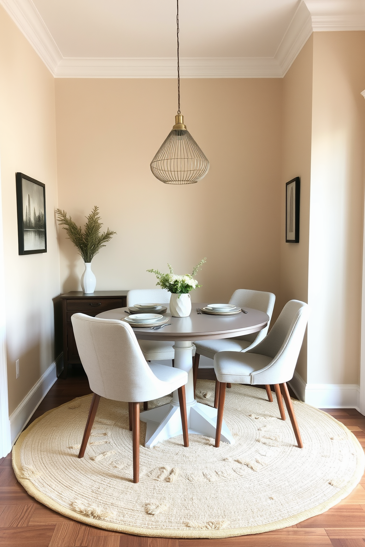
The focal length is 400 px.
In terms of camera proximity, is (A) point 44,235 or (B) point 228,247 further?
(B) point 228,247

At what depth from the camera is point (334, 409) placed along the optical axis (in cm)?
307

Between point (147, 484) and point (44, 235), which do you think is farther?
point (44, 235)

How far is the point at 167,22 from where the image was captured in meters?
3.19

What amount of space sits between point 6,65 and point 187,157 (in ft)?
6.18

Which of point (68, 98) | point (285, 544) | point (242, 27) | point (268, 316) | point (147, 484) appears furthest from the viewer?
point (68, 98)

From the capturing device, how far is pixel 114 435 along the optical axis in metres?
2.62

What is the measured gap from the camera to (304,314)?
240 cm

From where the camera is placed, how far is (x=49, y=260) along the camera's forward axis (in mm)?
3680

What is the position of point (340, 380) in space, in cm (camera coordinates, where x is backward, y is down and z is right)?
(-312, 83, 122)

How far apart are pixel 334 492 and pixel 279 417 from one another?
85 centimetres

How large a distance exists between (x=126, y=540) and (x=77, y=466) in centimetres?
64

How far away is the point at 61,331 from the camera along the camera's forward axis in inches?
157

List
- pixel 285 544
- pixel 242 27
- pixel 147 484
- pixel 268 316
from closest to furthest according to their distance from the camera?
pixel 285 544 → pixel 147 484 → pixel 268 316 → pixel 242 27

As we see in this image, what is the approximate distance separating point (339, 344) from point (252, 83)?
2.63 m

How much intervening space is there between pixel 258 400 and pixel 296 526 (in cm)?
142

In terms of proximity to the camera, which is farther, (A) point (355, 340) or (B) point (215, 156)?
(B) point (215, 156)

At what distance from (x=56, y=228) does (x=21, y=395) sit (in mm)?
1709

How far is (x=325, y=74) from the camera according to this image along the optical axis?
9.73ft

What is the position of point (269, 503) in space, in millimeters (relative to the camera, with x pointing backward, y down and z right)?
(-1927, 1098, 414)

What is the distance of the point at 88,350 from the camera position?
2.14 meters

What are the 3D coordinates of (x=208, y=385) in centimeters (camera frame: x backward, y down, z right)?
(-356, 99, 23)

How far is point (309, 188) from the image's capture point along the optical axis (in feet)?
10.00
